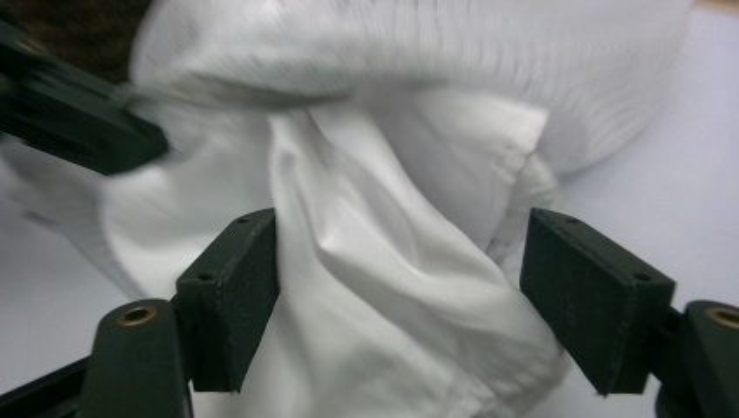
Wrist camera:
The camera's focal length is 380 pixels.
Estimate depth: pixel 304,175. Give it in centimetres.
Roughly 11.0 centimetres
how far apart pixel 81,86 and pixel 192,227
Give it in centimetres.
Roughly 5.5 centimetres
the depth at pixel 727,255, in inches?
Roughly 5.8 inches
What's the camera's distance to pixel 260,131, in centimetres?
Roughly 11.6 centimetres
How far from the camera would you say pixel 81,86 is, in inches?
Roughly 4.6 inches
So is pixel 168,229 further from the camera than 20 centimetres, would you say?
No
